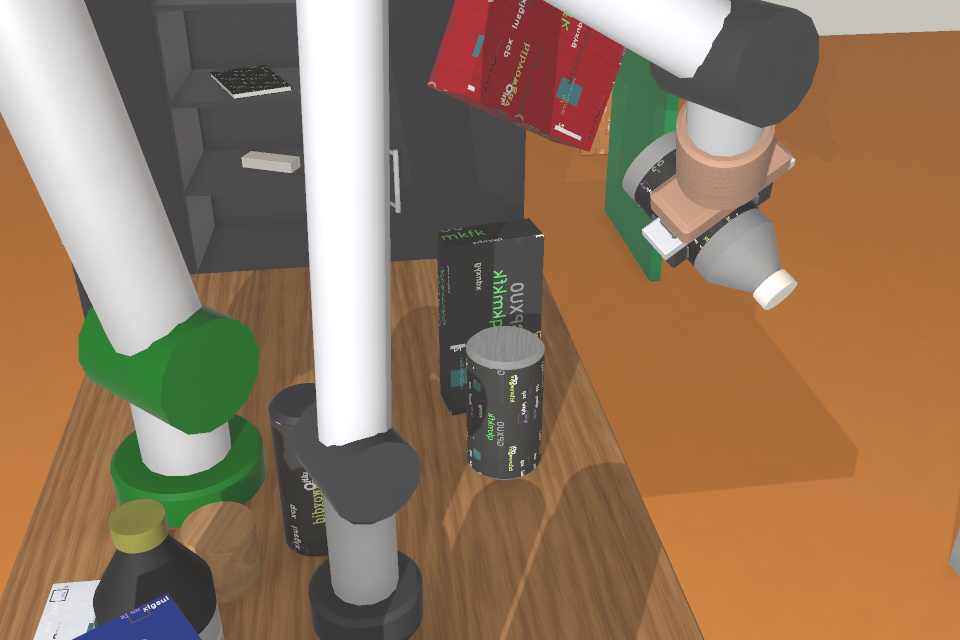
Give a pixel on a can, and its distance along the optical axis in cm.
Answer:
[504, 402], 80.1 cm

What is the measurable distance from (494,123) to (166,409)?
156.3 centimetres

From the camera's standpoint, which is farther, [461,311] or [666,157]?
[461,311]

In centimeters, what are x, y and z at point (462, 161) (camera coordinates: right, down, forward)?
(-3.9, -35.4, 217.3)

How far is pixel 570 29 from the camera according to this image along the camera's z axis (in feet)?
3.326

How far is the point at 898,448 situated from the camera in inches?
83.73

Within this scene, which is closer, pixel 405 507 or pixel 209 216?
pixel 405 507

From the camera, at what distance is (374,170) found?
0.529m

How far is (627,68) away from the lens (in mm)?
2864

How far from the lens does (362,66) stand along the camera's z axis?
49.8 centimetres

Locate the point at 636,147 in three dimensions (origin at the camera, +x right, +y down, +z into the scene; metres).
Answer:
(0.456, -0.502, 2.832)

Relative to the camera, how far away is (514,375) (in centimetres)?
78.8

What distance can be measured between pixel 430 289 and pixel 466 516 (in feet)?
1.318

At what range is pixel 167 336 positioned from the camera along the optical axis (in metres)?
0.727

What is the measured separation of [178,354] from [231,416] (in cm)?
8.7

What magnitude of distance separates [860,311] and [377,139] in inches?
94.38

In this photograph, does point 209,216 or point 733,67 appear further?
point 209,216

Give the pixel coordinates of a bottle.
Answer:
[155, 570]

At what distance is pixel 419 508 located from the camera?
81.5 cm
